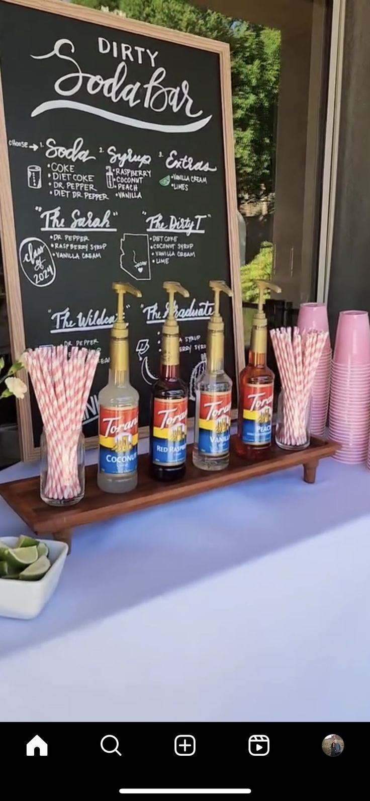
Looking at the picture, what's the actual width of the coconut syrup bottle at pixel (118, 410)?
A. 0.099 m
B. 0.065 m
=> B.
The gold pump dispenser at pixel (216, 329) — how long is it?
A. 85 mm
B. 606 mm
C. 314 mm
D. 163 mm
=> D.
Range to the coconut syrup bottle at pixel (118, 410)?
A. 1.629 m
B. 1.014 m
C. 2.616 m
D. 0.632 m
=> A.
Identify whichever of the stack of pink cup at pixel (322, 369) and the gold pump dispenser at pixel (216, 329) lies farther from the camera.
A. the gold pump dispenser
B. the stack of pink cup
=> B.
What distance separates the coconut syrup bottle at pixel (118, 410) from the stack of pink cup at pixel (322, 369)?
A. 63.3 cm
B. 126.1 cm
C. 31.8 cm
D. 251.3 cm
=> A.
